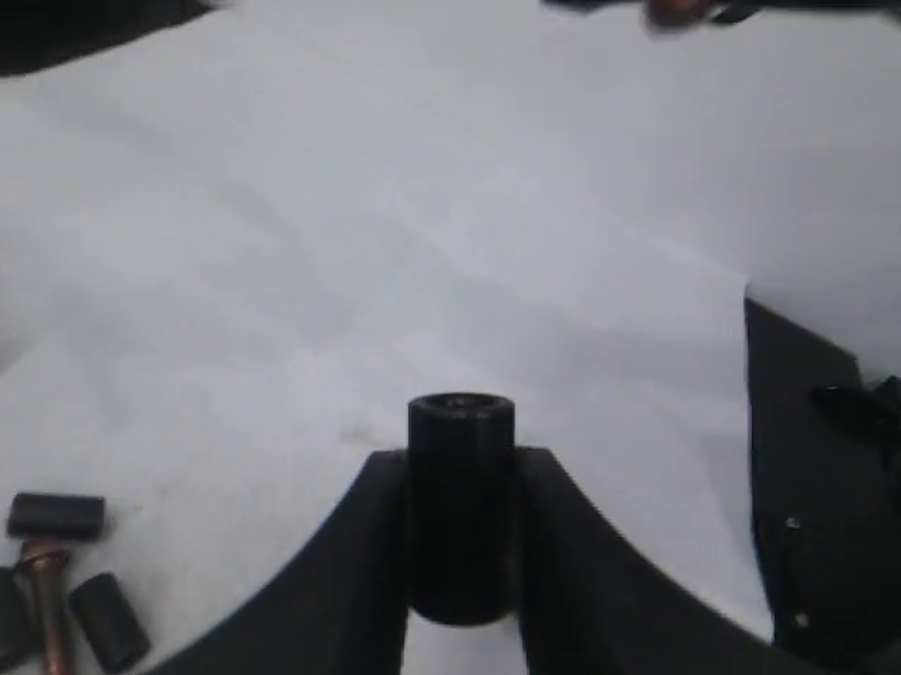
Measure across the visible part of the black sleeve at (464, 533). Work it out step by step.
Real size: about 3.5 cm
Edges: (461, 392), (466, 626)
Apparent size = sqrt((466 - 461)^2 + (626 - 392)^2) = 234 px
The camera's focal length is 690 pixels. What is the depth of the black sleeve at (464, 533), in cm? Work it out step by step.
Depth = focal length * real size / apparent size = 690 * 3.5 / 234 = 10.3 cm
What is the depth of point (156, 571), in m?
0.295
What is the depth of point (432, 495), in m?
0.105
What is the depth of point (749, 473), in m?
0.482
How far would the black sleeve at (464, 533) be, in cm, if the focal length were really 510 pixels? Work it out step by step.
Depth = focal length * real size / apparent size = 510 * 3.5 / 234 = 7.6 cm
